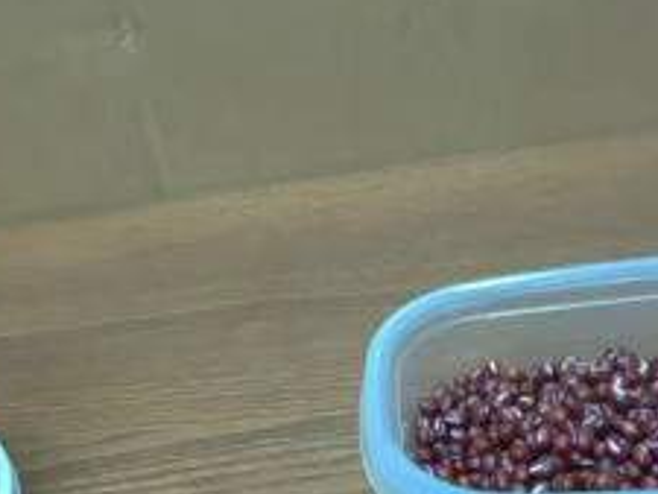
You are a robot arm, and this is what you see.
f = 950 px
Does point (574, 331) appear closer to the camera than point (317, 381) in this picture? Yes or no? yes
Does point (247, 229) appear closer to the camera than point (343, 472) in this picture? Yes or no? no
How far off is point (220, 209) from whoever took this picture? 24.3 in
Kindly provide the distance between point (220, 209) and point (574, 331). 12.5 in
